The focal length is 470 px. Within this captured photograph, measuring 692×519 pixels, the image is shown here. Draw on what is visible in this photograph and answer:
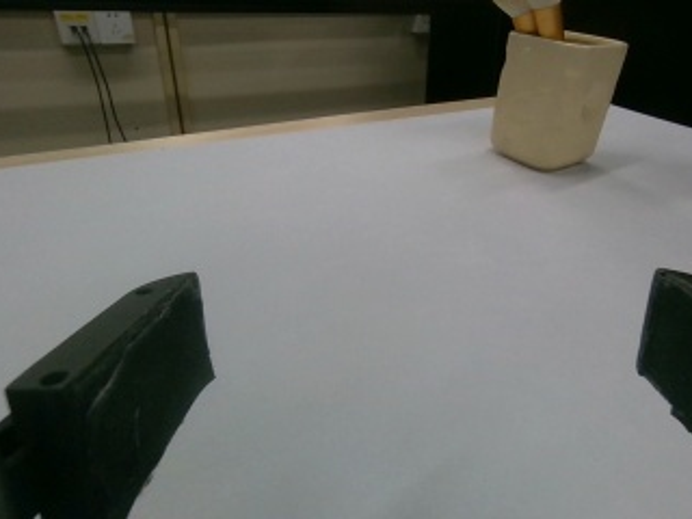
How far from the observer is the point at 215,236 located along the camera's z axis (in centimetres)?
30.5

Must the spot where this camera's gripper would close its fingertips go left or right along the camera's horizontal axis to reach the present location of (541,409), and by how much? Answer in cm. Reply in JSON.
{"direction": "right", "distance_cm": 6.6}

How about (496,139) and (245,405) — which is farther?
(496,139)

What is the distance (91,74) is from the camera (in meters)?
1.297

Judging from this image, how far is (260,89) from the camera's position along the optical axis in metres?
1.569

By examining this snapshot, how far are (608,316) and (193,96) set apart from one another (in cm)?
146.8

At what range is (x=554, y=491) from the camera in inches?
6.39

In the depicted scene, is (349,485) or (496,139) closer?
(349,485)

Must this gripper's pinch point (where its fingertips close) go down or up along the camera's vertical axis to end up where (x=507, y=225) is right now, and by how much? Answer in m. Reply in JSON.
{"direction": "up", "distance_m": 0.032}

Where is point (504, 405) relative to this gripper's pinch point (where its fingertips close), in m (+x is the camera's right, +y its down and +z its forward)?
(0.050, 0.054, 0.082)

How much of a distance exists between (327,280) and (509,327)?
0.102 m

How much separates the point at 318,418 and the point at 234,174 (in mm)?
254

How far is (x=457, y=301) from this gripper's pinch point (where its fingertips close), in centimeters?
14.9

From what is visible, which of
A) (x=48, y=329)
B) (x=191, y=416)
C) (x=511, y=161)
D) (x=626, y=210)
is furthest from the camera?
(x=511, y=161)

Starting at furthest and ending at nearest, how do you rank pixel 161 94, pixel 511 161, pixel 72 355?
pixel 161 94 > pixel 511 161 > pixel 72 355

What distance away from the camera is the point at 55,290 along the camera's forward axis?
0.253 meters

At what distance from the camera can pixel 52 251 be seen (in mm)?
283

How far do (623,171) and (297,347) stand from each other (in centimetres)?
37.3

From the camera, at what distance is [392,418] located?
0.189 meters

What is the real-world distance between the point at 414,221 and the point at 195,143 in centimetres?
23.5

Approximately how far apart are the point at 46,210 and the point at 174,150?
13.3 cm

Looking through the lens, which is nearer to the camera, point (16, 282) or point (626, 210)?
point (16, 282)

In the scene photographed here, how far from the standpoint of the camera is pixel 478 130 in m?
0.515

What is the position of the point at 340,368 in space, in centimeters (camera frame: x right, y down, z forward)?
(-0.2, 4.9, 21.1)

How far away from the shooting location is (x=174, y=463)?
17.0 centimetres

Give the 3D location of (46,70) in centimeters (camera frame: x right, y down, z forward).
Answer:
(-75.9, -48.2, 123.8)

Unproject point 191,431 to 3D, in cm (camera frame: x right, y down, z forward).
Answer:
(-5.8, 6.5, 18.2)
